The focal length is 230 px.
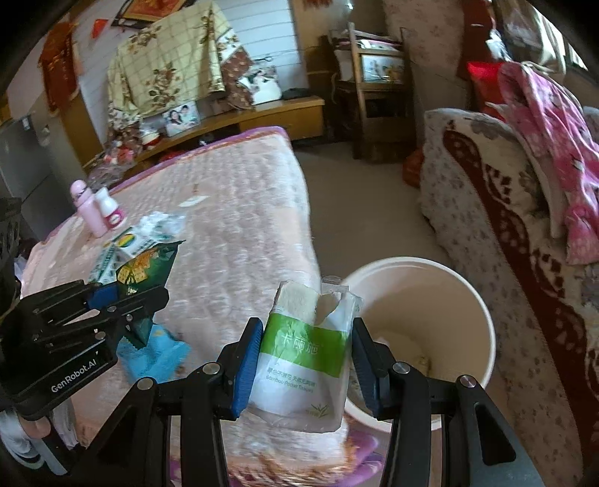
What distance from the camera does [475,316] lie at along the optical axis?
0.910 ft

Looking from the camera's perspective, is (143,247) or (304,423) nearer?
(304,423)

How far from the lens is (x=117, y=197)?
58.0 cm

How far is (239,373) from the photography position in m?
0.077

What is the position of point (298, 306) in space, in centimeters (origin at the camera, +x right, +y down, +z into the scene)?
(-0.2, 2.2, 12.0)

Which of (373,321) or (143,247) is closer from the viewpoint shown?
(143,247)

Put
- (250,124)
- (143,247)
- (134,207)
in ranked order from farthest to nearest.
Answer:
1. (250,124)
2. (134,207)
3. (143,247)

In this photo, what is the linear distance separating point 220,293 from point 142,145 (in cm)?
161.4

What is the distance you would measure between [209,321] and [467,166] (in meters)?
0.669

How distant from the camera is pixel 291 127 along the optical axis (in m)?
1.264

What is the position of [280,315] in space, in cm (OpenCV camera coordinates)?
(-1.1, 2.5, 11.6)

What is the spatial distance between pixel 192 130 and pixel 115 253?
1293mm

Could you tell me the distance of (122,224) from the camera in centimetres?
43.4

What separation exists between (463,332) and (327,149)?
1.522 m

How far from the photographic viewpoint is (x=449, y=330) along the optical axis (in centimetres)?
35.1

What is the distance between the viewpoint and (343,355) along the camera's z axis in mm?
101

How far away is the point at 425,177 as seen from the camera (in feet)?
2.525
